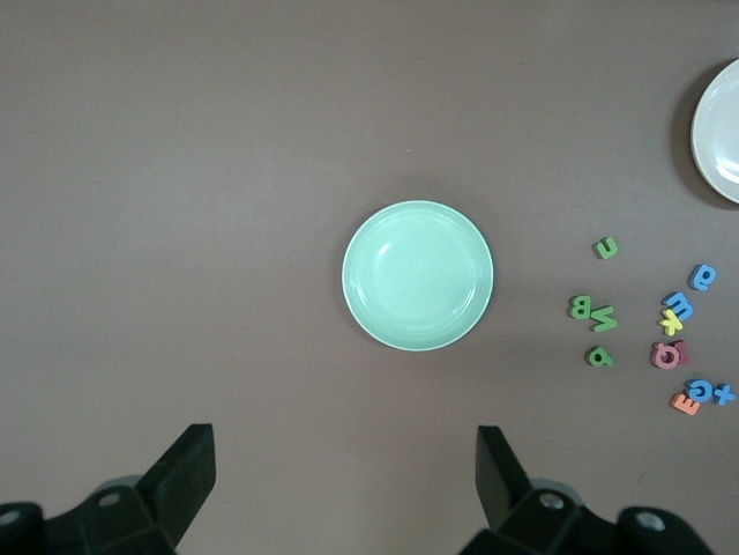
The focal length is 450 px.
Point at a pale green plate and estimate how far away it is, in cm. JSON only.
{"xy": [416, 275], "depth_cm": 61.3}
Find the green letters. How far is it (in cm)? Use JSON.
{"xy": [604, 319], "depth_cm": 61.3}
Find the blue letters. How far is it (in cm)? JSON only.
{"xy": [678, 306], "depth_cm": 61.0}
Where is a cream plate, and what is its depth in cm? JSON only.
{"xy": [722, 126], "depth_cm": 58.4}
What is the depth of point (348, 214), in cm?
61.2
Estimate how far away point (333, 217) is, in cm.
61.3
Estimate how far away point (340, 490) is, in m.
0.65
